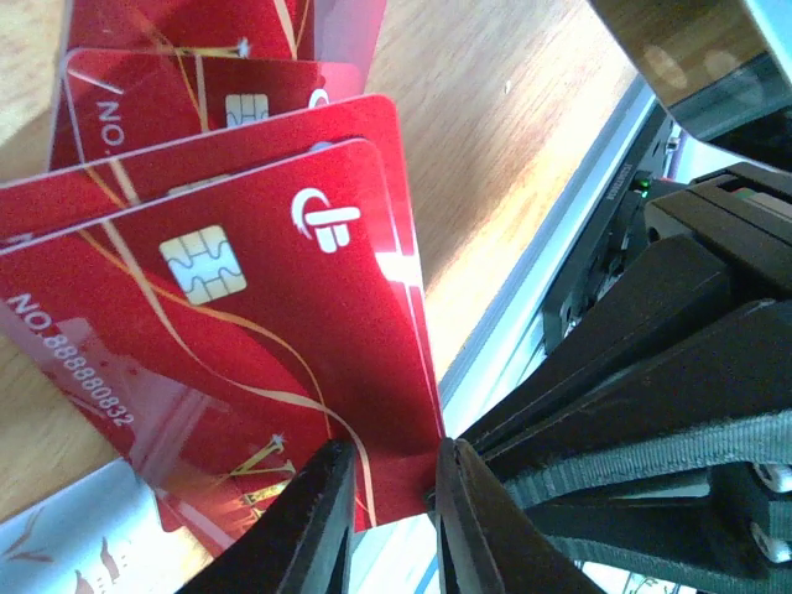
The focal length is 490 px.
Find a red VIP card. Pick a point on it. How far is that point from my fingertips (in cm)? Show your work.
Where the fingertips would meet: pixel (395, 465), depth ≈ 9.5 cm
Red VIP card: pixel (235, 302), depth ≈ 7.2 cm
Forward = object depth - fingertip depth = 7.2 - 9.5 = -2.3 cm
Right of the fingertips ≈ -2.4 cm
Down from the fingertips ≈ -3.2 cm
Straight-line distance = sqrt(forward^2 + right^2 + down^2) = sqrt((-2.3)^2 + (-2.4)^2 + (-3.2)^2) = 4.6 cm
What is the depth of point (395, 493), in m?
0.105
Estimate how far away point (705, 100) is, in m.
0.077
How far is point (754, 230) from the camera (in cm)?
9.6
